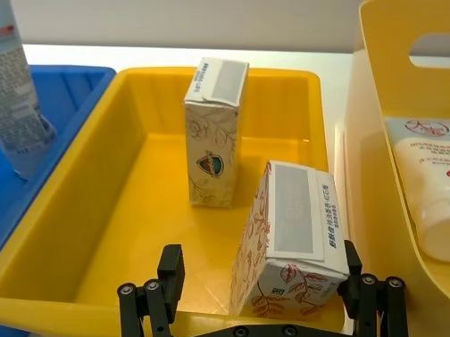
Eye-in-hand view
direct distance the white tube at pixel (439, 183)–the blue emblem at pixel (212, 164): 0.16 metres
